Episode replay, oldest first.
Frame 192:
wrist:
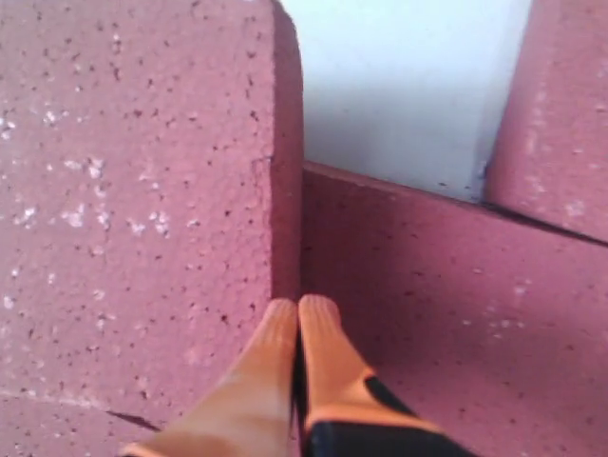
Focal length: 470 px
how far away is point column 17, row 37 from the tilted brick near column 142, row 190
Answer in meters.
0.050 meters
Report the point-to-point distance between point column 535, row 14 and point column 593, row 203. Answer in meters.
0.075 meters
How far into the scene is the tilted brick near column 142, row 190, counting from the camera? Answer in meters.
0.128 meters
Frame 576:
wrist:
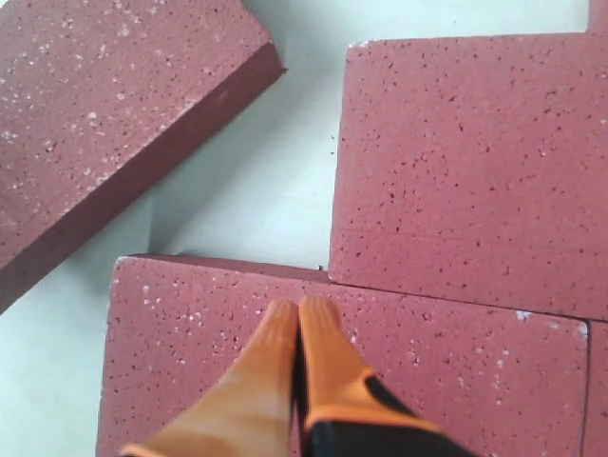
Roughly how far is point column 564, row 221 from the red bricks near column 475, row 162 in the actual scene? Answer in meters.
0.043 meters
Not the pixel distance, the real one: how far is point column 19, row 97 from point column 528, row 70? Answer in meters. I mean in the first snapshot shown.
0.167 meters
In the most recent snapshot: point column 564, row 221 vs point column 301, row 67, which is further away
Point column 301, row 67
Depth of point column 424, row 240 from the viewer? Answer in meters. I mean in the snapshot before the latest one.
0.165 meters
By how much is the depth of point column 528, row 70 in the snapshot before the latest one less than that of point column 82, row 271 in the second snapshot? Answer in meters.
0.161 meters
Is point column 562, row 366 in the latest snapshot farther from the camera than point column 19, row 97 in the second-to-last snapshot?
Yes
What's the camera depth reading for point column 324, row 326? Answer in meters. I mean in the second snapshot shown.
0.098 meters
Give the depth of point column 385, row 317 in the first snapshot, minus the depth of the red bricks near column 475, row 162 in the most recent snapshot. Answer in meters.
-0.039 meters
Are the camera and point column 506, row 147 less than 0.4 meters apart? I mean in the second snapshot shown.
Yes
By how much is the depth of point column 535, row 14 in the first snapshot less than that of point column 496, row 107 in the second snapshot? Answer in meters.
0.031 meters
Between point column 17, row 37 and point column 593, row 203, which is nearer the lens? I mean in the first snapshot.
Point column 17, row 37
